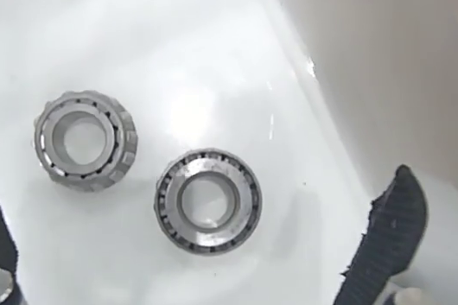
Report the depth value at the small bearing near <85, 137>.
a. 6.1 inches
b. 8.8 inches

a

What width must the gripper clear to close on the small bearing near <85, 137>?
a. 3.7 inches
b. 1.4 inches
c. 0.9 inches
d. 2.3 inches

b

